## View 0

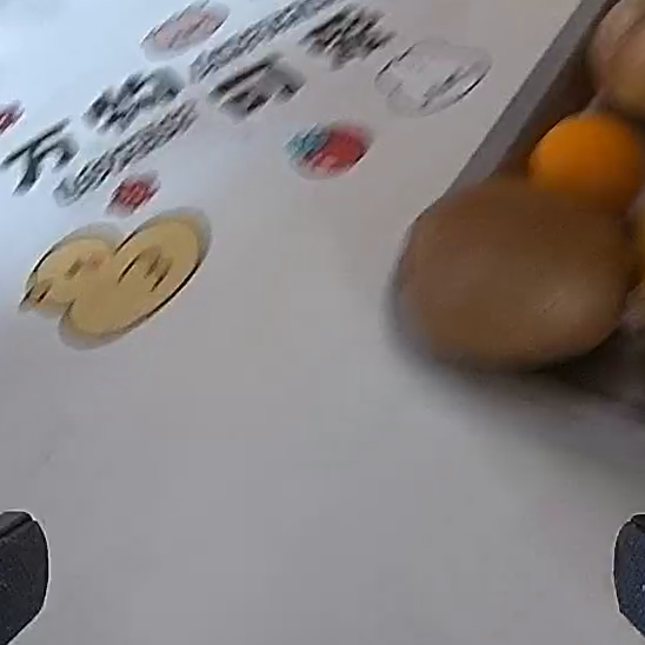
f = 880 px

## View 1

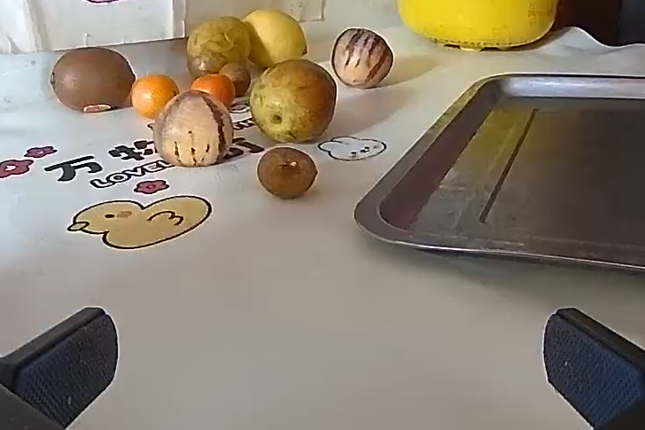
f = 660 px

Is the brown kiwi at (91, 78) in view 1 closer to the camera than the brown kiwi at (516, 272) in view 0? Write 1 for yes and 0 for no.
0
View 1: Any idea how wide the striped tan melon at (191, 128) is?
47 millimeters
